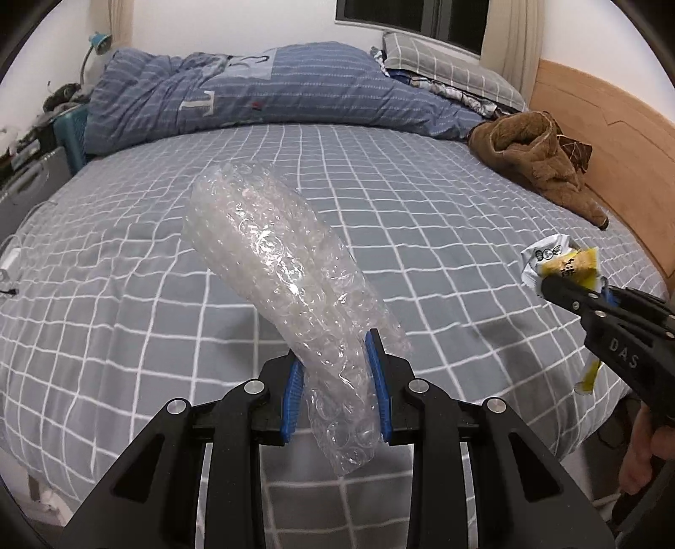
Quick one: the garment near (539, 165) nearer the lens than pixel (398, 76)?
Yes
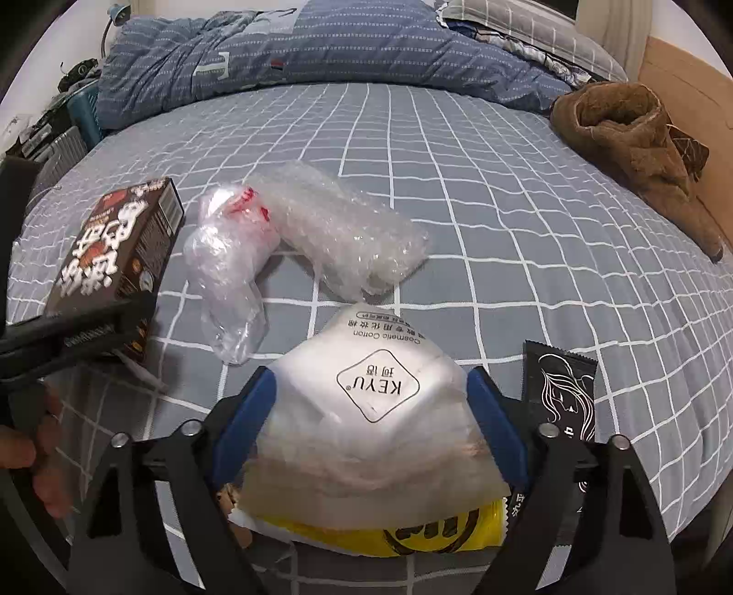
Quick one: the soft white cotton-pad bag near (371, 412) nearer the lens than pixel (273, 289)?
Yes
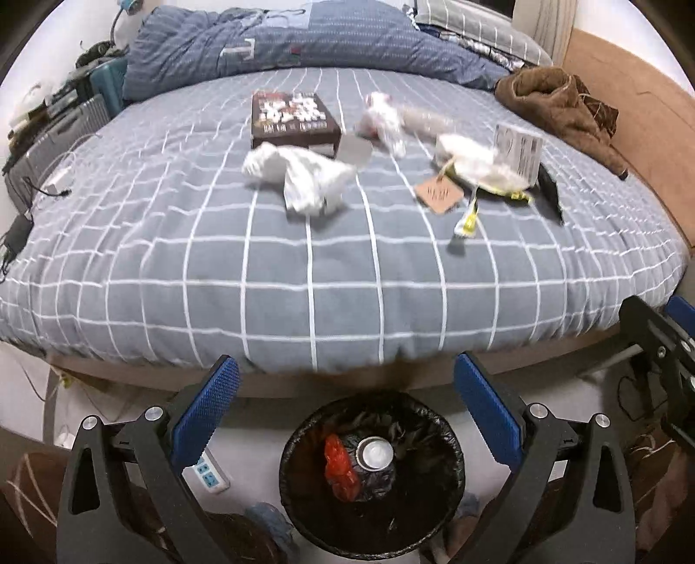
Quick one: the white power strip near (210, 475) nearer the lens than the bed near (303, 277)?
No
